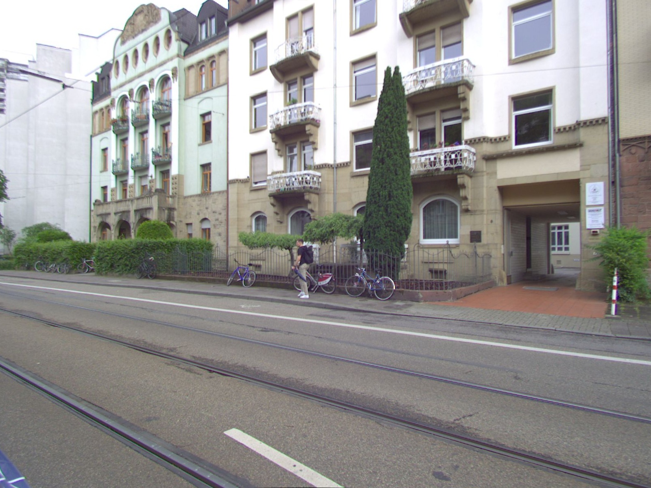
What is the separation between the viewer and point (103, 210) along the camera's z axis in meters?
31.7

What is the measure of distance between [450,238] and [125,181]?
1069 inches

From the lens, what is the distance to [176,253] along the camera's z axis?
22553 mm

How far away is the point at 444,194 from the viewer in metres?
17.5

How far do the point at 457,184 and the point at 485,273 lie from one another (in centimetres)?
377

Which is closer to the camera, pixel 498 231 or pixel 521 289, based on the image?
pixel 521 289

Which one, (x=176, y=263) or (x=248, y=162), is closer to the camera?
(x=176, y=263)

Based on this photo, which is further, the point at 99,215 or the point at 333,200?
the point at 99,215

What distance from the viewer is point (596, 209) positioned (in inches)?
565

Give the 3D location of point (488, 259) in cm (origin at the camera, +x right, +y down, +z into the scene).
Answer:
(634, 59, 1614)

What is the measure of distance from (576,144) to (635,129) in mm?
1709

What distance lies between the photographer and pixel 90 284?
18.7 metres

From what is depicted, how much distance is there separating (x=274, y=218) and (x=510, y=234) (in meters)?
12.1

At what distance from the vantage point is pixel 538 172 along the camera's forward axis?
1542 cm

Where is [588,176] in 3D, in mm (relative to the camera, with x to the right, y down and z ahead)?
(9074, -2258, 14519)

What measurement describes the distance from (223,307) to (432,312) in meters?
5.67

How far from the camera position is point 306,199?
20.7m

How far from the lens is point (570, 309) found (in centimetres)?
1040

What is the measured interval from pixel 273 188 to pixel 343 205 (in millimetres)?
4016

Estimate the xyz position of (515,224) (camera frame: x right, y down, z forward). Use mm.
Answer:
(8672, -884, 19020)

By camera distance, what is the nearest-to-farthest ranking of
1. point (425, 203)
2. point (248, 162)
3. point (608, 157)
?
point (608, 157) < point (425, 203) < point (248, 162)

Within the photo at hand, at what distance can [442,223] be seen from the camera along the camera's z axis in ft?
59.5

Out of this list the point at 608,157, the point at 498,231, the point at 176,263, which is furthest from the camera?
the point at 176,263
